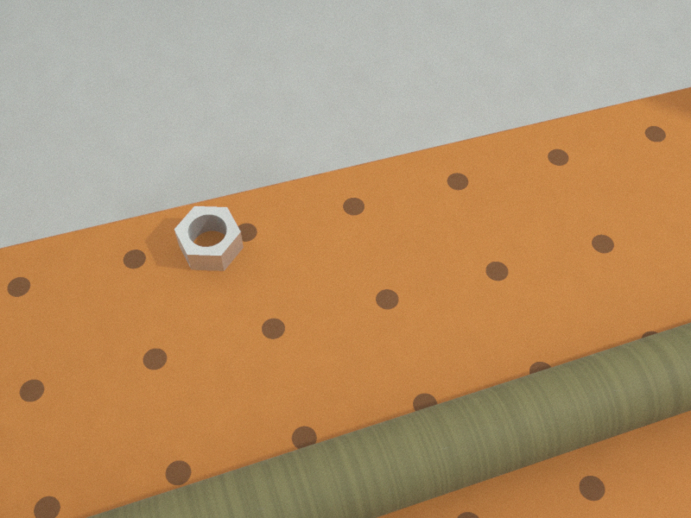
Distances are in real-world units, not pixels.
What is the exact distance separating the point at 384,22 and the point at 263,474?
1.438 m

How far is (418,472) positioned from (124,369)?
0.102m

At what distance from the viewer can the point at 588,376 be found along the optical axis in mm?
267

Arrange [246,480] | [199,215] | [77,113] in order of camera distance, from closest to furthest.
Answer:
[246,480]
[199,215]
[77,113]

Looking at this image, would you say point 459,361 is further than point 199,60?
No

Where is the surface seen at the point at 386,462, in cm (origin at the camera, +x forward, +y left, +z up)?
(25.4, -1.1, -5.5)

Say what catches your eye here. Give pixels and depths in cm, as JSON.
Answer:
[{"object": "nut", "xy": [205, 224], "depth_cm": 31.9}]

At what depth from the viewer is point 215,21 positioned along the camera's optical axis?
5.287 ft

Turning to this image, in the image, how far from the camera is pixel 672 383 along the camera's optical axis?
0.879 feet

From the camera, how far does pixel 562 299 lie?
30.9 cm

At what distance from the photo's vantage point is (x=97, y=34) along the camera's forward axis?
1.595 m

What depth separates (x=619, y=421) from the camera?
266mm

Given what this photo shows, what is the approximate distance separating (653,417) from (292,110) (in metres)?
1.283

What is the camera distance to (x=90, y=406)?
289 mm

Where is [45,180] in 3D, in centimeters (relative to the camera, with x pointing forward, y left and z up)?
(143.4, 46.1, 12.0)

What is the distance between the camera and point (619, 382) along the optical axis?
266 mm

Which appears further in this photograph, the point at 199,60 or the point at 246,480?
the point at 199,60

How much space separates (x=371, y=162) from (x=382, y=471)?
12.6 centimetres
